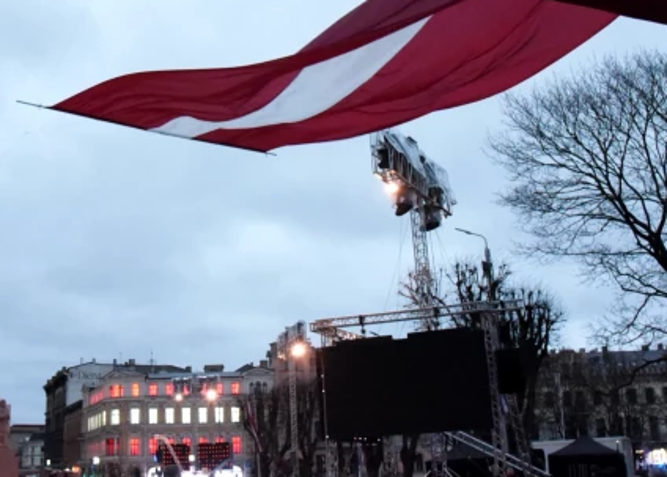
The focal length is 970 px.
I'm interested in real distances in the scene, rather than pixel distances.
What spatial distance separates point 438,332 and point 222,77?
16809mm

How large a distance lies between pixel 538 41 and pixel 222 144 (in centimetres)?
295

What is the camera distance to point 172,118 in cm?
805

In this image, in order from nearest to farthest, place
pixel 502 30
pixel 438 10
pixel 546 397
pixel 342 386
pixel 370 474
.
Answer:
pixel 438 10
pixel 502 30
pixel 342 386
pixel 370 474
pixel 546 397

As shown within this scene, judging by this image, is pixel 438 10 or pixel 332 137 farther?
pixel 332 137

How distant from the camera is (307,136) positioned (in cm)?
886

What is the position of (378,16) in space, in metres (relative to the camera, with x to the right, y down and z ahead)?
(0.35, -1.75, 7.59)

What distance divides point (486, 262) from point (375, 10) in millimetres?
35631

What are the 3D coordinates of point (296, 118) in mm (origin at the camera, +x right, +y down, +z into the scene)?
(-327, -1058, 8510)

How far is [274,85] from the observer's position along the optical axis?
8.18 metres

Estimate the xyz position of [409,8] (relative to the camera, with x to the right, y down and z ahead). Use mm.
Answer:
(589, -1779, 7475)

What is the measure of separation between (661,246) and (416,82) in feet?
67.9

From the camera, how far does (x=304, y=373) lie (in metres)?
78.1

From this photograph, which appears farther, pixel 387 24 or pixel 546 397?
pixel 546 397

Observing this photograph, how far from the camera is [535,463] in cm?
3610

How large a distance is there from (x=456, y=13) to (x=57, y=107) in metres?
3.63

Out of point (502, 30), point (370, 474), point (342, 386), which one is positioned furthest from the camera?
point (370, 474)

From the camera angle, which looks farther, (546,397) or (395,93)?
(546,397)

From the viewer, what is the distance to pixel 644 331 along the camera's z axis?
2789 centimetres

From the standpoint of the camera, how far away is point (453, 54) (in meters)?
8.67

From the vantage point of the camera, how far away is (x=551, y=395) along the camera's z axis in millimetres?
78643

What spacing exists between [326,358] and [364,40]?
59.1ft

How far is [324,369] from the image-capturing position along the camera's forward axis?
24.9 m
